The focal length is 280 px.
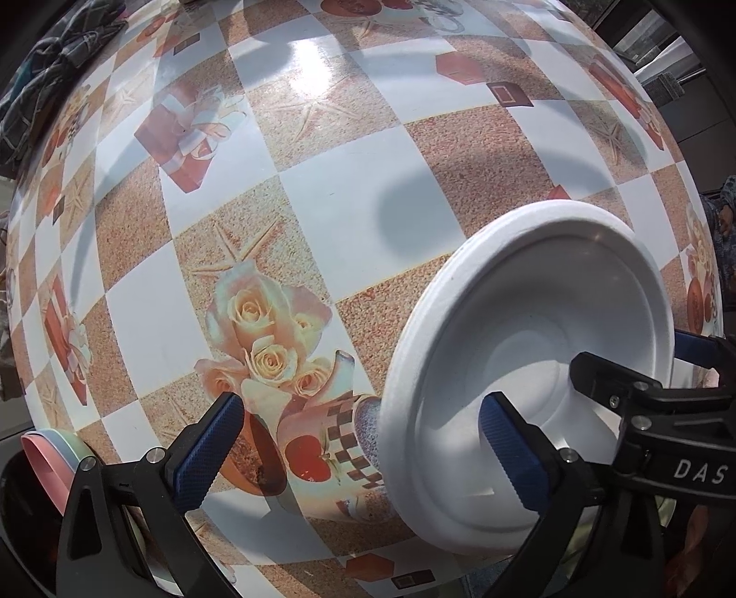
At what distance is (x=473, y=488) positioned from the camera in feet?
0.30

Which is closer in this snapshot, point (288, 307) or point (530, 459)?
point (530, 459)

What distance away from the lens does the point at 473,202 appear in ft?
0.36

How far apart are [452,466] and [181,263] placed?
150 millimetres

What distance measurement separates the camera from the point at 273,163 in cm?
11.1

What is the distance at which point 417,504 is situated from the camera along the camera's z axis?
0.223 feet

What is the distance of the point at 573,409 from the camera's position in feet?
0.34

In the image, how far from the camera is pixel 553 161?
0.11 m

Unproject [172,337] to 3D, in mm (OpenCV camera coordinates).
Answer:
(-91, 12, 115)

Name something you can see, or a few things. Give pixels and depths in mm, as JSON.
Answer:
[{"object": "patterned tablecloth", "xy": [345, 183], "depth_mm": 111}]

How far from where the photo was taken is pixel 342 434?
4.53 inches

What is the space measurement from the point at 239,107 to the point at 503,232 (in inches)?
5.61

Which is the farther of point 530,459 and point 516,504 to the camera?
point 516,504

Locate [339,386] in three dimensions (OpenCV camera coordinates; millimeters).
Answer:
(-9, 30, 114)

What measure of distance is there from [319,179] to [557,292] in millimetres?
111

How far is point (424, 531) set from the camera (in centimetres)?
6.8

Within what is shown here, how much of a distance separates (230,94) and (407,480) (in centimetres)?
19.4

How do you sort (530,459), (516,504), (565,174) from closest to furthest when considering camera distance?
1. (530,459)
2. (516,504)
3. (565,174)
